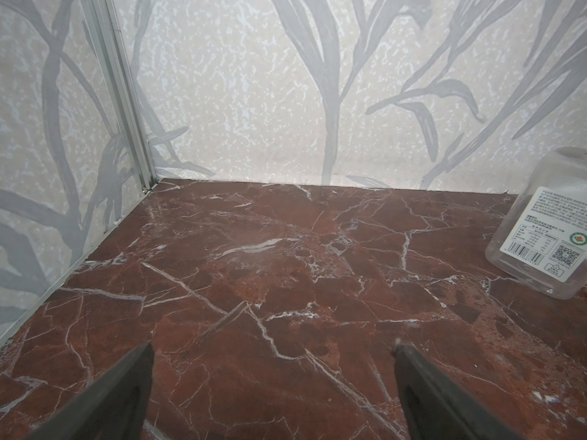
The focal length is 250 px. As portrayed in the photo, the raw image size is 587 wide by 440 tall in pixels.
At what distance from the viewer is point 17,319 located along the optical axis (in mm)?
277

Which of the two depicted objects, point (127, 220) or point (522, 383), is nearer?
point (522, 383)

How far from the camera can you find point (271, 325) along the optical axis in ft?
0.825

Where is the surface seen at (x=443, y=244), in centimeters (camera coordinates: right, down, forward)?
(21.4, 3.3, 37.6)

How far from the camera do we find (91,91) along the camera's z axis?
36.8 centimetres

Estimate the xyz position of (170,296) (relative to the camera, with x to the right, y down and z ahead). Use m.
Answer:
(-0.140, 0.081, 0.267)

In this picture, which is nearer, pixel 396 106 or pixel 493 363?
pixel 493 363

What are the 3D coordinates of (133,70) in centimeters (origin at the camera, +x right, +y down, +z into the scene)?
(-28.8, -25.1, 41.7)

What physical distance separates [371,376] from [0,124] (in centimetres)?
46.2

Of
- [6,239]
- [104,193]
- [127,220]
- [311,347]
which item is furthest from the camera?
[104,193]

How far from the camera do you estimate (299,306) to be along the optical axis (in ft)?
0.890

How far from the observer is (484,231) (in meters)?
0.409

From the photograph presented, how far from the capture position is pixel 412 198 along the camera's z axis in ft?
1.571

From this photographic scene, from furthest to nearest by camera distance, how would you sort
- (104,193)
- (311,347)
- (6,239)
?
(104,193) → (6,239) → (311,347)

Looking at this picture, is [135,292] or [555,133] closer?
[135,292]

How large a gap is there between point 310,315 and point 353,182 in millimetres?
344

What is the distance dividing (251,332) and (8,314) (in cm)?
30.3

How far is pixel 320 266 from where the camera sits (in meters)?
0.322

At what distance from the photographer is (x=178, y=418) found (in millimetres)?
183

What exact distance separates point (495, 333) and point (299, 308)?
196 millimetres

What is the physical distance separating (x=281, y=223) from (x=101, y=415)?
0.334 metres

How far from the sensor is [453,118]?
48.3 cm

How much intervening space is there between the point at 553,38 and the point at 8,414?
31.06 inches
